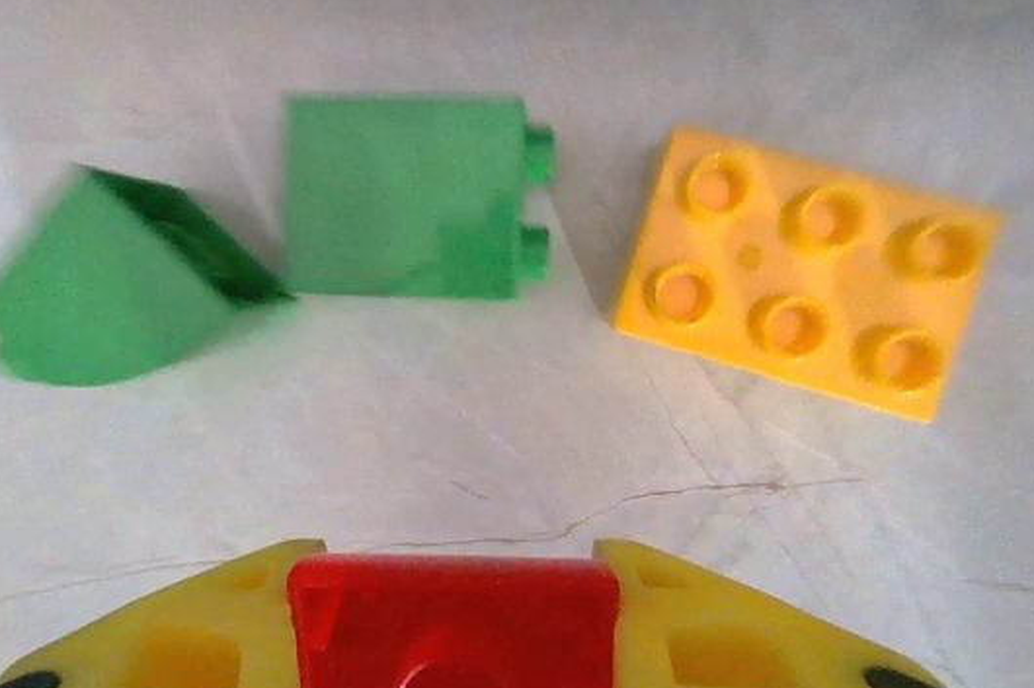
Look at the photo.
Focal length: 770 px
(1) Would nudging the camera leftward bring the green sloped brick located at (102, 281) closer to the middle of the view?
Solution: yes
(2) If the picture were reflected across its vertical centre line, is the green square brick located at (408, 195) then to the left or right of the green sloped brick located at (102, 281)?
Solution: left
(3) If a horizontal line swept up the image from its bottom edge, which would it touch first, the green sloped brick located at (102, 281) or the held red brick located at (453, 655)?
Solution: the held red brick
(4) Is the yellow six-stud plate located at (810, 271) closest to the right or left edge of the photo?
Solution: right
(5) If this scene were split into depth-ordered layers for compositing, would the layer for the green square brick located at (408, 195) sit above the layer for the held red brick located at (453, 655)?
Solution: no
